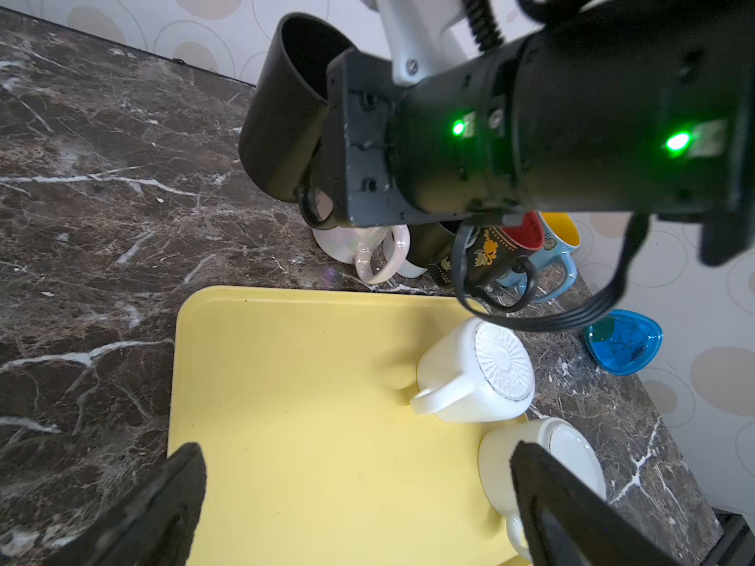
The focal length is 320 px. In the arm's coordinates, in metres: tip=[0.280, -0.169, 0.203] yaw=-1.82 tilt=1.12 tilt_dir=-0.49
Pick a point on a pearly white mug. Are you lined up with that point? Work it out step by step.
Pearly white mug: pixel (364, 248)
Where the gripper would land, going straight down: (245, 496)
Error right in the image ≈ 0.082 m
Error up in the image ≈ 0.222 m
Image right, in the arm's axes = (cos(yaw), sin(yaw)) = (cos(-1.82), sin(-1.82)) = (-0.247, -0.969)
Image up, in the arm's axes = (-sin(yaw), cos(yaw)) = (0.969, -0.247)
Move = error right * image right + error up * image up = 0.082 * (-0.247, -0.969) + 0.222 * (0.969, -0.247) = (0.195, -0.134) m
Goal = tip + move = (0.280, -0.169) + (0.195, -0.134) = (0.475, -0.303) m
Distance to move = sqrt(0.195^2 + (-0.134)^2) = 0.237 m
Lined up (within 0.02 m)? 0.237 >= 0.02, so no
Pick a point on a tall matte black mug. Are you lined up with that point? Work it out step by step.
Tall matte black mug: pixel (287, 110)
Where the gripper would land, going straight down: (245, 496)
Error right in the image ≈ -0.039 m (measured in the arm's xy plane; from this camera angle, the point appears right of the landing spot)
Error up in the image ≈ 0.184 m
Image right, in the arm's axes = (cos(yaw), sin(yaw)) = (cos(-1.82), sin(-1.82)) = (-0.247, -0.969)
Image up, in the arm's axes = (-sin(yaw), cos(yaw)) = (0.969, -0.247)
Move = error right * image right + error up * image up = -0.039 * (-0.247, -0.969) + 0.184 * (0.969, -0.247) = (0.188, -0.008) m
Goal = tip + move = (0.280, -0.169) + (0.188, -0.008) = (0.468, -0.177) m
Distance to move = sqrt(0.188^2 + (-0.008)^2) = 0.188 m
Lined up (within 0.02 m)? 0.188 >= 0.02, so no
